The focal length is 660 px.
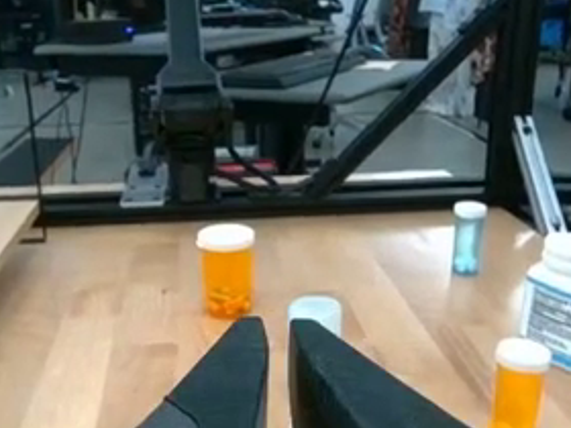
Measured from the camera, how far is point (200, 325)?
0.509m

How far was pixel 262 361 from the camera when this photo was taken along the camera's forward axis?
8.8cm

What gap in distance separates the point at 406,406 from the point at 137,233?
0.654 metres

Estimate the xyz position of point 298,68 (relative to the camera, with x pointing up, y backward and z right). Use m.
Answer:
(0.298, -1.382, 0.023)

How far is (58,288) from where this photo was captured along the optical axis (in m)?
0.568

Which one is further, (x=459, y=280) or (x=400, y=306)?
(x=459, y=280)

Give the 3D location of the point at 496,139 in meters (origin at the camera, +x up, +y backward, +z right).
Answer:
(0.083, -0.778, 0.235)

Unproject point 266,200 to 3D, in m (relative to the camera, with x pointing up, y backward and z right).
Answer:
(0.015, -0.758, -0.024)

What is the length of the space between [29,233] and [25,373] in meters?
0.295

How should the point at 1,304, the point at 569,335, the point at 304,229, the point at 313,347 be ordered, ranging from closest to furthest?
the point at 313,347 < the point at 569,335 < the point at 1,304 < the point at 304,229

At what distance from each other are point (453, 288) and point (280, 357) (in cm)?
18.9

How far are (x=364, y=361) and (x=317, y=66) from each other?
1.357 meters

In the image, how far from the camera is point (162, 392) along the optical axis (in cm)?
41.8

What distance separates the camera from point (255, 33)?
5.587ft

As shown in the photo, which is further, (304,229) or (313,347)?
(304,229)

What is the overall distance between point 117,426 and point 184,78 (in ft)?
1.450

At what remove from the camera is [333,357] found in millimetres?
89

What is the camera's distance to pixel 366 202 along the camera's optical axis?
774 millimetres

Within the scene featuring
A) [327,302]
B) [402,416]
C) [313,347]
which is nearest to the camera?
[402,416]

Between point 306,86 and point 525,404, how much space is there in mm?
970

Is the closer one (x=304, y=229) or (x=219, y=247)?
(x=219, y=247)

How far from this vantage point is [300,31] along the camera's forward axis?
172.8cm

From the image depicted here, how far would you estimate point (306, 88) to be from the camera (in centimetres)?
124.0
